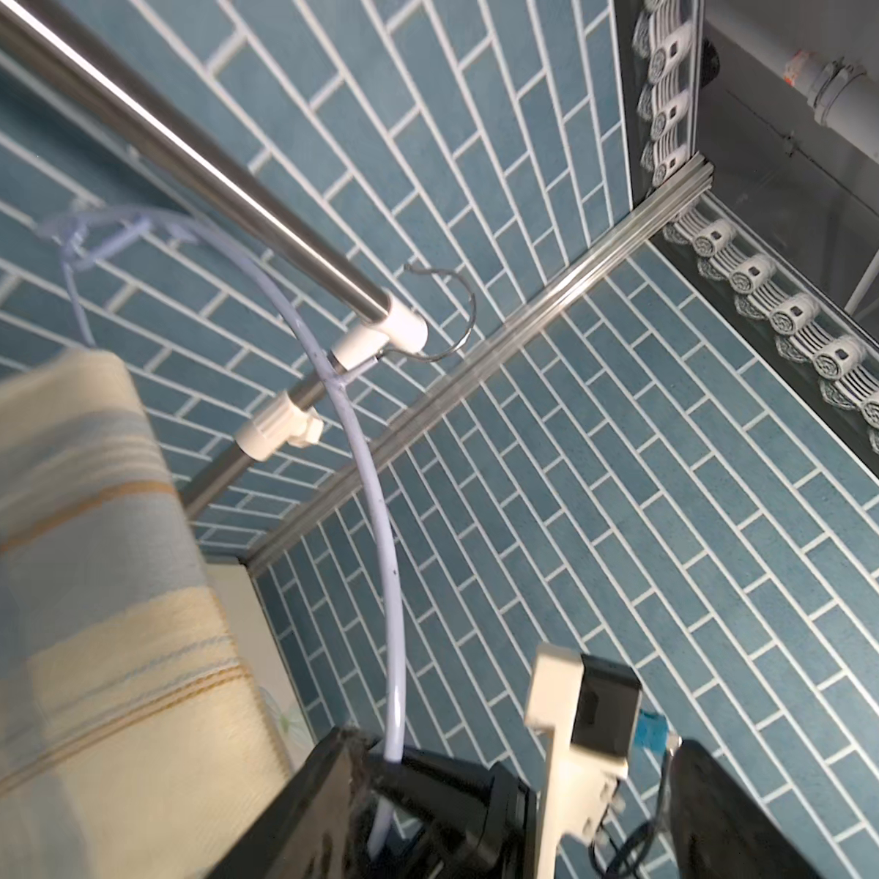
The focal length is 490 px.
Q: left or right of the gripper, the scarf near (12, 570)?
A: left
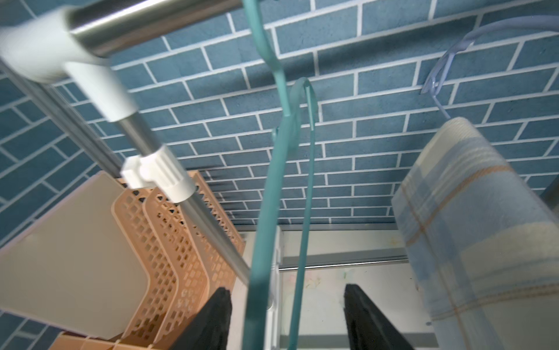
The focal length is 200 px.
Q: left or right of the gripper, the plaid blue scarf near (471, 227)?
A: right
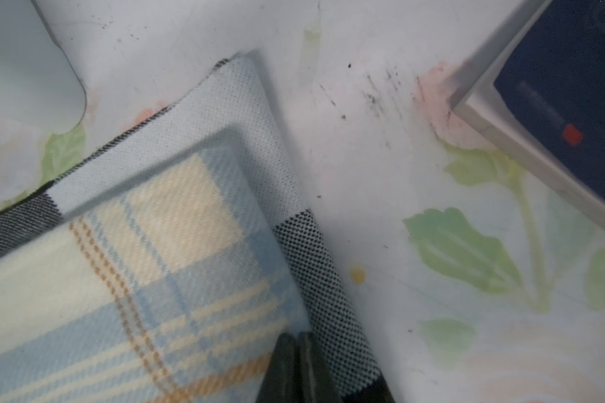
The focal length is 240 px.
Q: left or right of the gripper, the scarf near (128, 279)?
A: left
